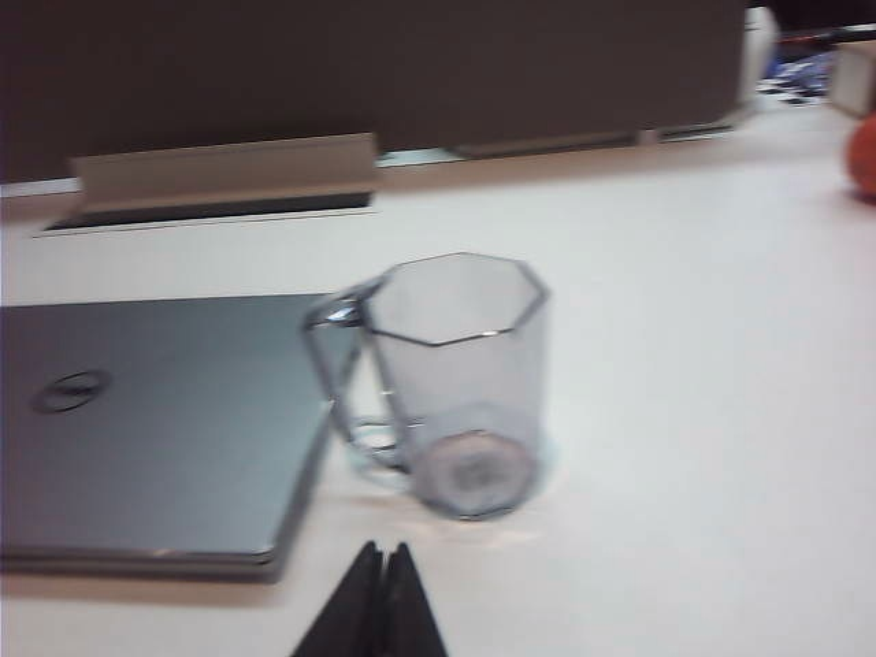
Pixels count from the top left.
The side offset from the fingertips to the handle works out to 0.043 m left.
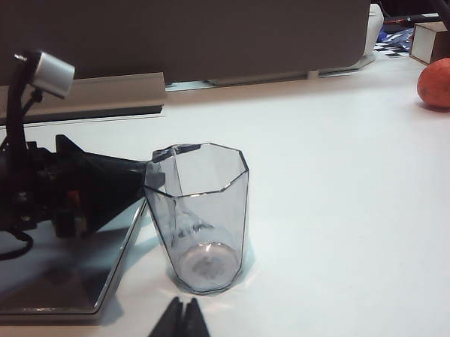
The side offset from the fingertips to the cup works out to 0.016 m left.
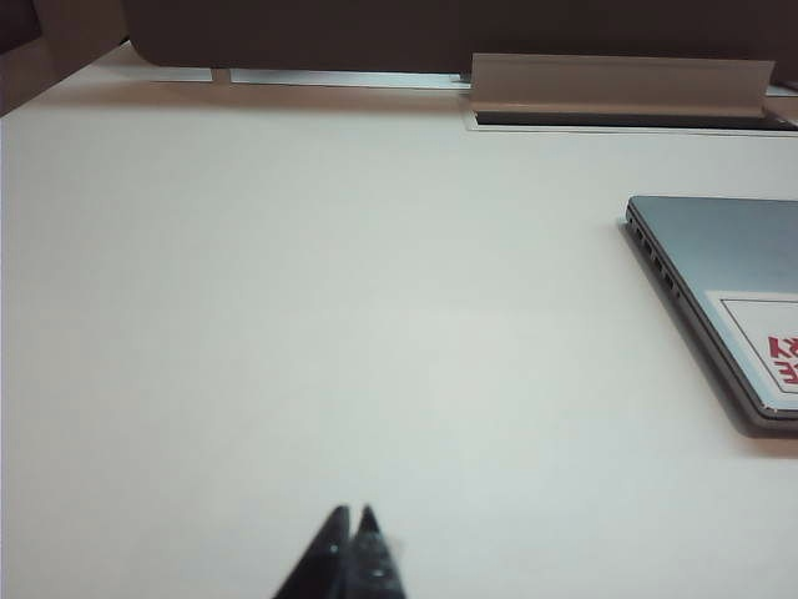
The side offset from the fingertips to the laptop works out to 0.213 m right.
